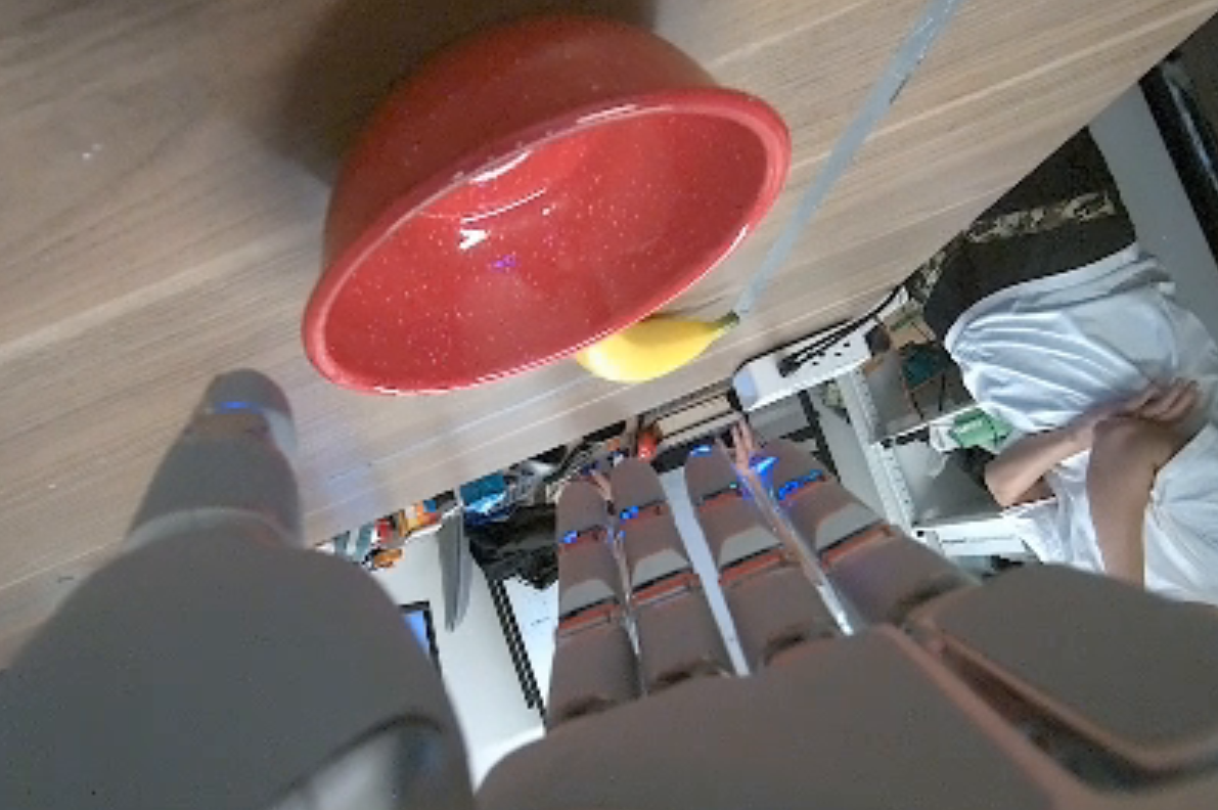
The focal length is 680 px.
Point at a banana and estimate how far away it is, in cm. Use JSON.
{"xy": [664, 348], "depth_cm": 47.2}
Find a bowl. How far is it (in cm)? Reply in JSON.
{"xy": [538, 200], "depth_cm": 27.4}
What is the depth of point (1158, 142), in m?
1.634
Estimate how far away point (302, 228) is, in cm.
24.5
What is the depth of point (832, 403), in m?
2.476
